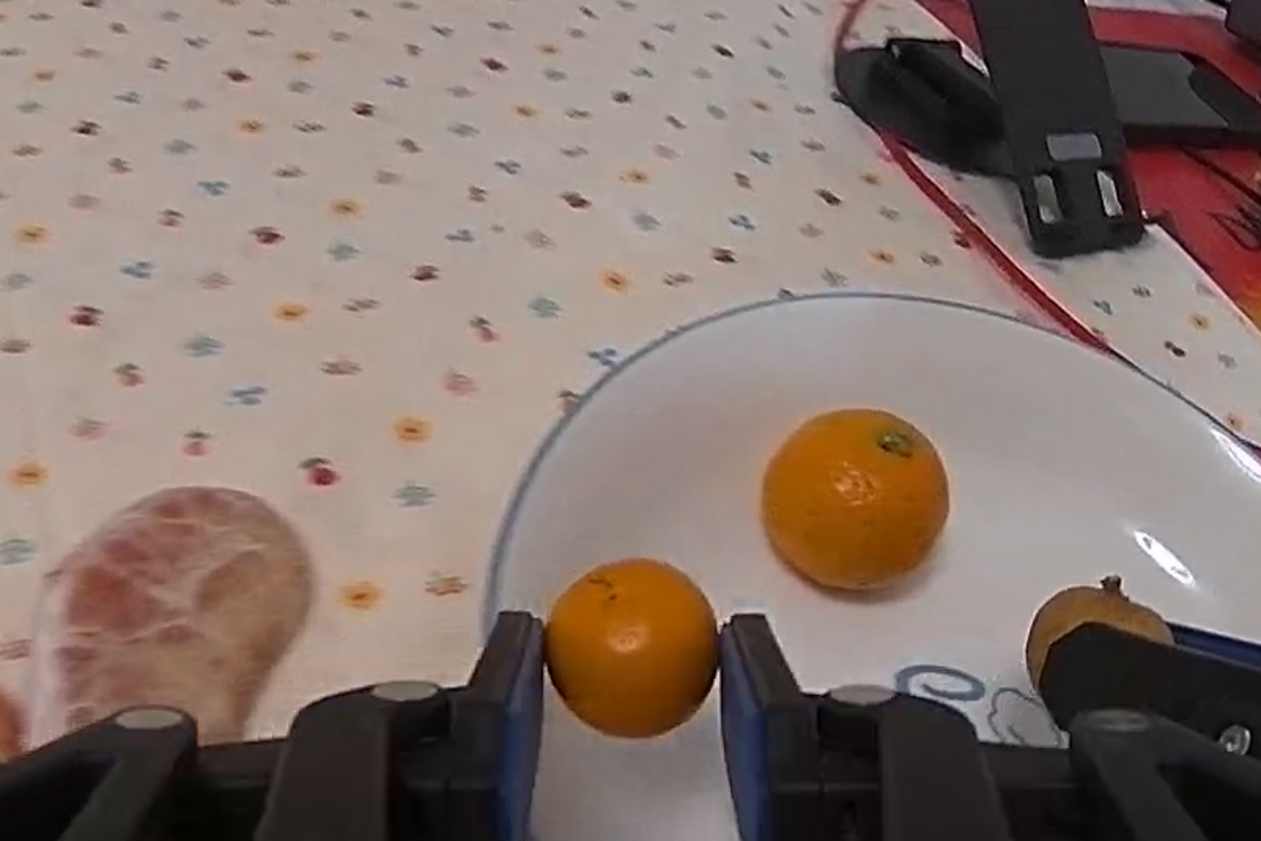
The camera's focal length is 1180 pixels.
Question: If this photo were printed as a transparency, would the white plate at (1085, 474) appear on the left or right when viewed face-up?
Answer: Right.

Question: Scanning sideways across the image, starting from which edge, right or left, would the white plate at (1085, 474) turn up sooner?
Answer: Right.

